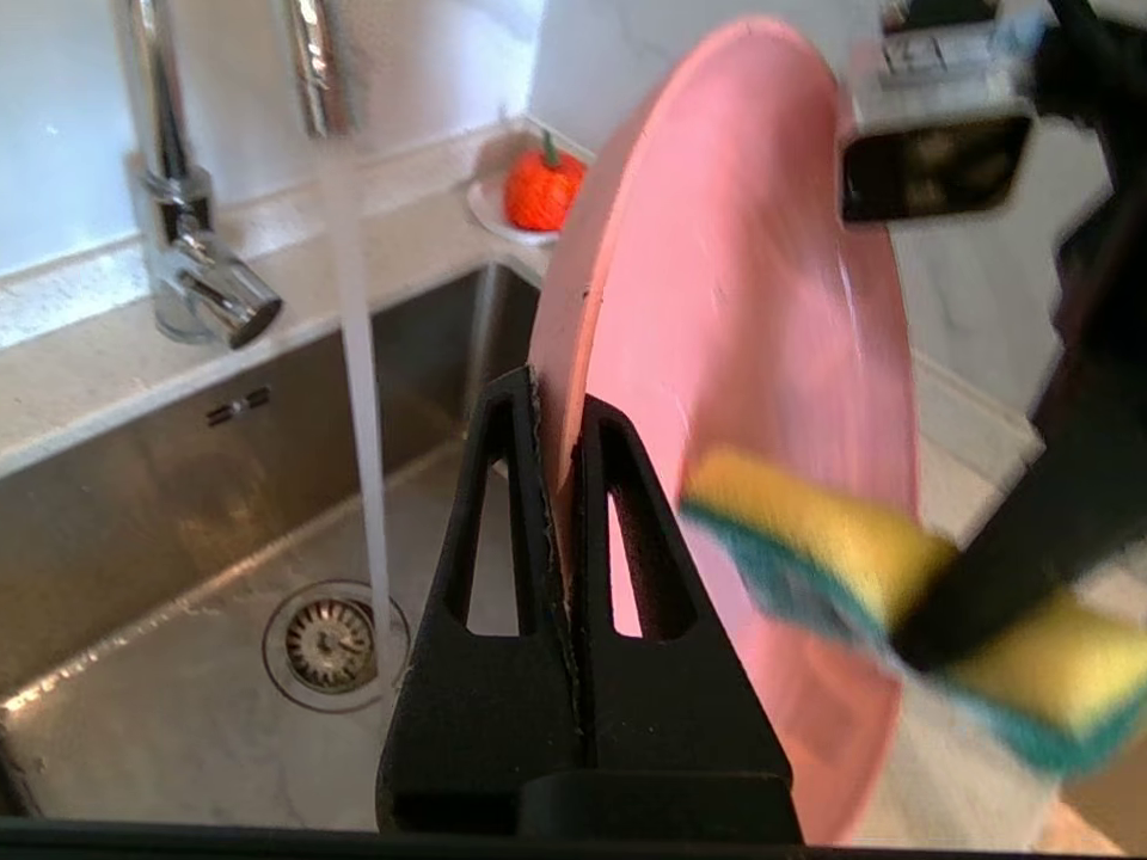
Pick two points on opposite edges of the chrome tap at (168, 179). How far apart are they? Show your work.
Physical size ≈ 16.9 cm
Endpoints: (119, 51), (233, 349)
Size in pixels = sqrt((233 - 119)^2 + (349 - 51)^2) = 319 px
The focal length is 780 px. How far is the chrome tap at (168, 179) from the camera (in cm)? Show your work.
Distance = focal length * physical size / size in pixels = 780 * 16.9 / 319 = 41.3 cm
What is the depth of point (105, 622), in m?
0.622
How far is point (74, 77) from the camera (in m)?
0.454
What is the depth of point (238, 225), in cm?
58.9
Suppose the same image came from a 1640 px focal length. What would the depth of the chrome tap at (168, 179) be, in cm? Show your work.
Distance = focal length * physical size / size in pixels = 1640 * 16.9 / 319 = 86.9 cm
